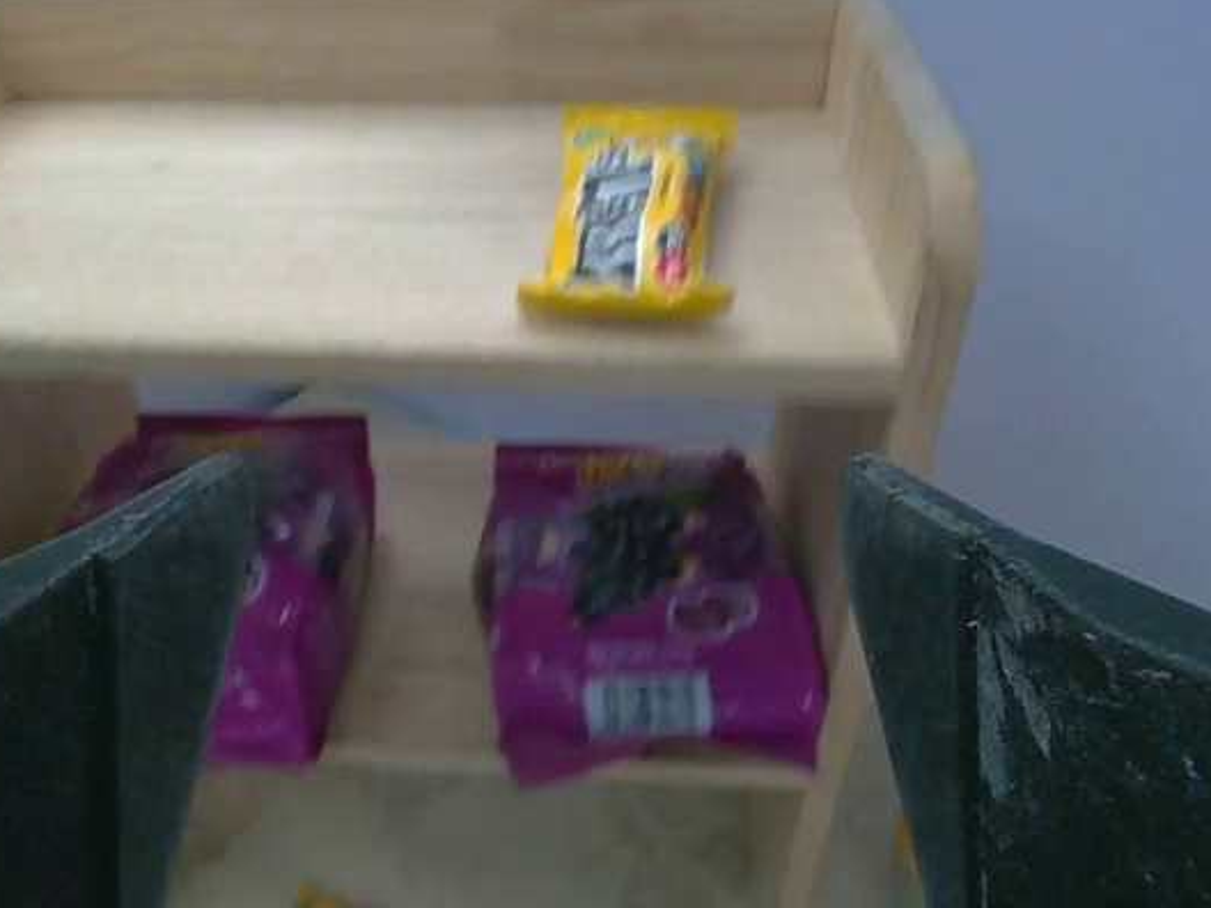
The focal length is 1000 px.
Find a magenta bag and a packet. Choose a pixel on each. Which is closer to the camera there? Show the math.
Magenta bag: pixel (647, 620), depth ≈ 40.2 cm
Packet: pixel (641, 152), depth ≈ 35.2 cm
Depths: 35.2 < 40.2
Answer: packet
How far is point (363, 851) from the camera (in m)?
0.61
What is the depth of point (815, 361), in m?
0.29
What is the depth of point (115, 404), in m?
0.55
